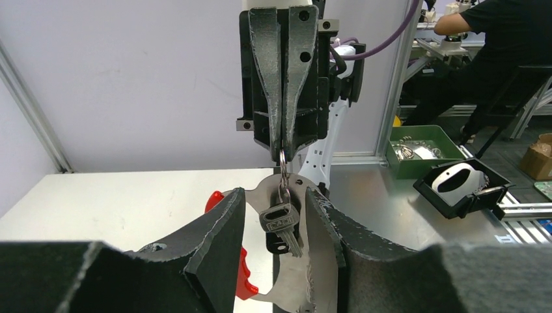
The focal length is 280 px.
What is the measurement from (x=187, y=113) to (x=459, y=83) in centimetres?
168.5

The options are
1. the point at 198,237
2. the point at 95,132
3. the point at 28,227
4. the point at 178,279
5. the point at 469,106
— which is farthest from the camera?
the point at 469,106

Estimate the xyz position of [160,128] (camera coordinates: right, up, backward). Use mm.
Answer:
(-351, 91, -830)

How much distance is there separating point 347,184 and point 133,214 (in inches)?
22.22

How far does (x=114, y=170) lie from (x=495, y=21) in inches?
68.57

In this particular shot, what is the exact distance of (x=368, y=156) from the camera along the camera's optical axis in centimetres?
87.7

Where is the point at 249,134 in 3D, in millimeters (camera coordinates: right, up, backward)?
(-89, 73, -844)

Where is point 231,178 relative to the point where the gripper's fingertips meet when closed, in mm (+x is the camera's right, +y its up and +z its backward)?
(-136, -38, -662)

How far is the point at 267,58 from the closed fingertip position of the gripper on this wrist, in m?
0.104

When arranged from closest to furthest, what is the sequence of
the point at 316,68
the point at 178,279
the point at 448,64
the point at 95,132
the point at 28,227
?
the point at 178,279
the point at 316,68
the point at 28,227
the point at 95,132
the point at 448,64

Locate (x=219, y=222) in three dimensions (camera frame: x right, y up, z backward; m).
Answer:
(-0.020, -0.021, -0.095)

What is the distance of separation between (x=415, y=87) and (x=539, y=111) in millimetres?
1031

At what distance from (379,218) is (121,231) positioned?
61.7 centimetres

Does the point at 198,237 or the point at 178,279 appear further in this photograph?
the point at 198,237

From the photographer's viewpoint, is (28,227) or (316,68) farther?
(28,227)

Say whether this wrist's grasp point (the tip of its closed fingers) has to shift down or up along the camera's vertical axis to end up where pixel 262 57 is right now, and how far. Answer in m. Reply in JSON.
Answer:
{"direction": "up", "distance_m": 0.091}

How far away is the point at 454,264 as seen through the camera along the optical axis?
0.032 metres

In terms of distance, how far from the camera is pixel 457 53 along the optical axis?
5.280 feet

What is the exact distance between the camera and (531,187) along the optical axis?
189.9 centimetres

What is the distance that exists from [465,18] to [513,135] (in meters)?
1.503

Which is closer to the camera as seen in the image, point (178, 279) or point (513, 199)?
point (178, 279)

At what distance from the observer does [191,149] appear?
0.870m

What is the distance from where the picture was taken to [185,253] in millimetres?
66

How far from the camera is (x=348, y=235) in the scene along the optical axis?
0.083 metres

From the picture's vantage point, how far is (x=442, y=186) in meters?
0.705

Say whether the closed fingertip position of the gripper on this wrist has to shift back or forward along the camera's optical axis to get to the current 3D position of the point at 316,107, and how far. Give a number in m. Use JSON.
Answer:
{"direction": "forward", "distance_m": 0.080}

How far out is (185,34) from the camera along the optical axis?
0.680 m
